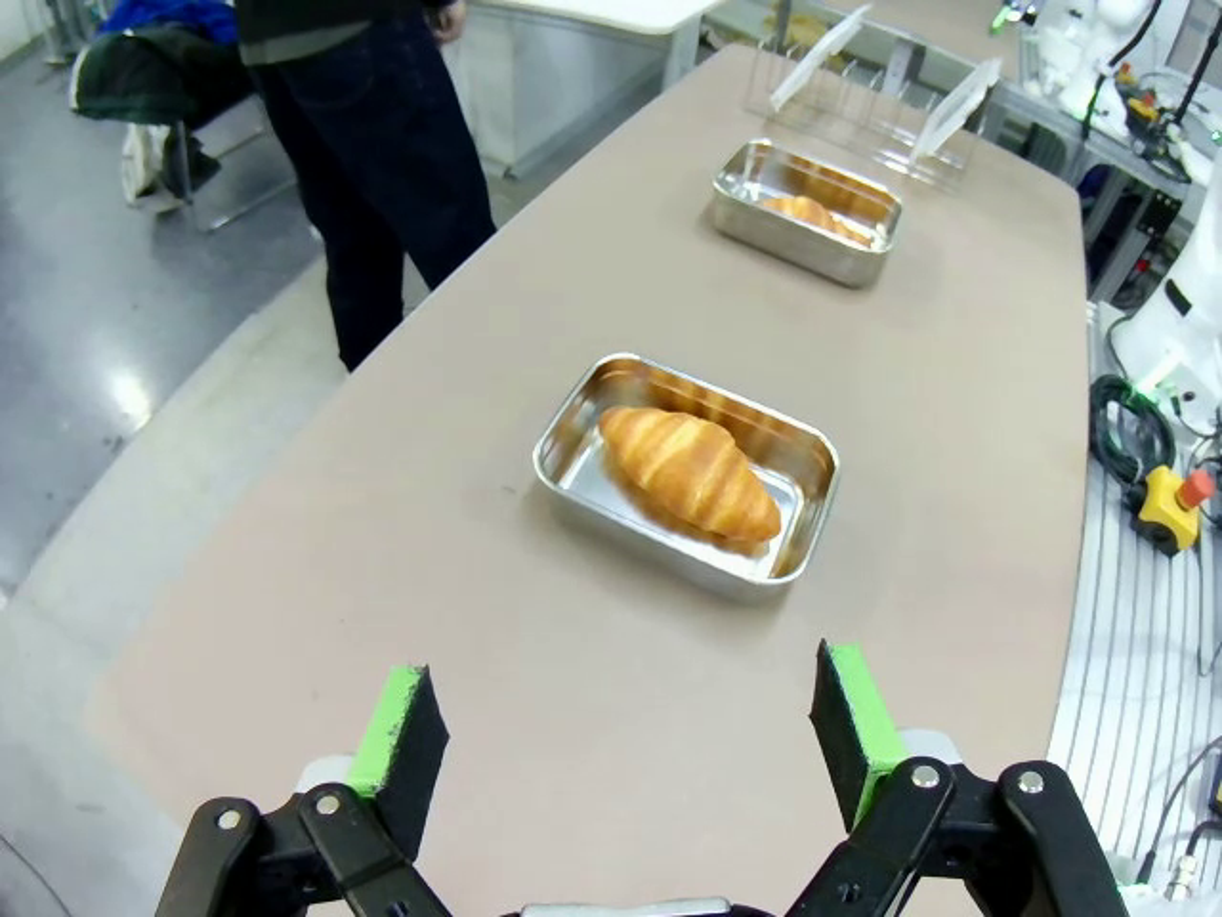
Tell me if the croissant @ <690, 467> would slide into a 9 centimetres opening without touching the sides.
yes
